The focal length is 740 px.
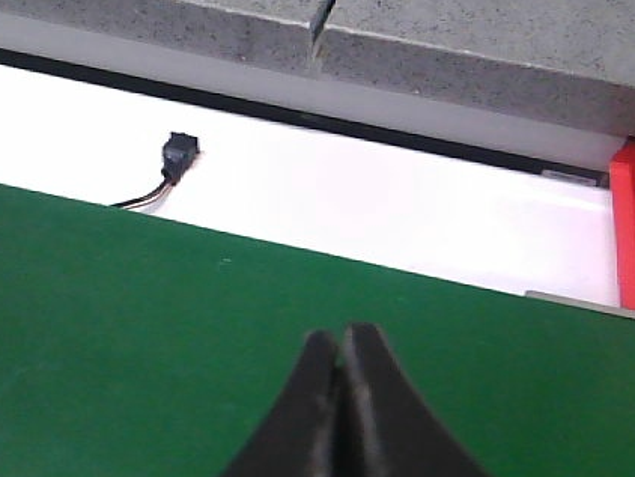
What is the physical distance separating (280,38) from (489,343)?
10.02 inches

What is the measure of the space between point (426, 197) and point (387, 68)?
0.306 feet

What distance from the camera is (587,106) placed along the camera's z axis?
0.472 metres

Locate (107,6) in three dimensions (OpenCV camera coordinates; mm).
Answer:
(-146, -162, 513)

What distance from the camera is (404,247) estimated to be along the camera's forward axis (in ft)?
1.578

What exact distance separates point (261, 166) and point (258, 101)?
0.063 m

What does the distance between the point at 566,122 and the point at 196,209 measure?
9.98 inches

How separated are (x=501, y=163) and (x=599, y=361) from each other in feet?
0.731

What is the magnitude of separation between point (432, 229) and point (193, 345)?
0.681 ft

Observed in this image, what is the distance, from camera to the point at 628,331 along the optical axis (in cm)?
35.9

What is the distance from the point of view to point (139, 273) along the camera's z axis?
1.204 feet

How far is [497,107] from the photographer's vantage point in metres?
0.492

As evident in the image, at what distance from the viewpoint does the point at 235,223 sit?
487mm

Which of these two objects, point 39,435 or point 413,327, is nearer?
point 39,435

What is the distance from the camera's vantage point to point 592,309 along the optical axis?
0.366 meters

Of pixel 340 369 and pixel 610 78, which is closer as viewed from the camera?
pixel 340 369

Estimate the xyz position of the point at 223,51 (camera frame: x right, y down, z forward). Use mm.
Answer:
(-66, -131, 514)

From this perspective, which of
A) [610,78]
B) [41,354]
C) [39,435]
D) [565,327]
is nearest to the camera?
[39,435]

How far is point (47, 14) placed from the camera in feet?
1.747

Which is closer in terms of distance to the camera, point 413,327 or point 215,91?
point 413,327

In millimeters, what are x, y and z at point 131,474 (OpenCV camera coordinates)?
(-73, 92, 302)

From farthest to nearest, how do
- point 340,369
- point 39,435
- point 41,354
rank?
point 41,354
point 39,435
point 340,369

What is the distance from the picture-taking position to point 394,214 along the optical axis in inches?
19.68
